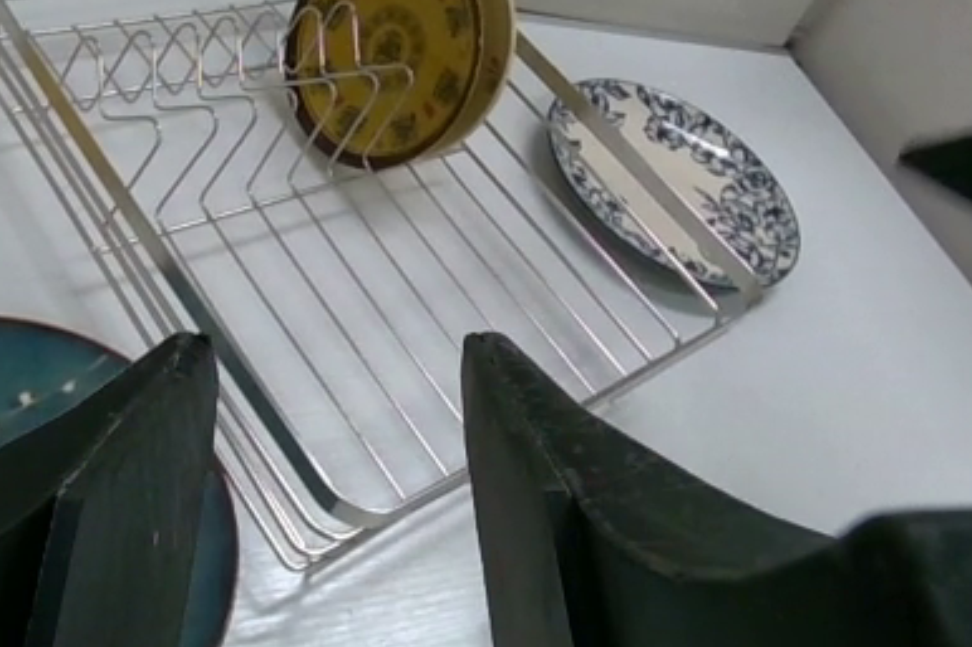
Project the fingertip-to-dish rack at pixel x=316, y=253 vector onto the approach axis: how long is it, in centimeters? Tell me briefly.
=> Looks like 28.9 cm.
Which direction, left or right, aligns the end effector with the dish rack at pixel x=316, y=253? Tell me briefly.
=> Left for the dish rack at pixel x=316, y=253.
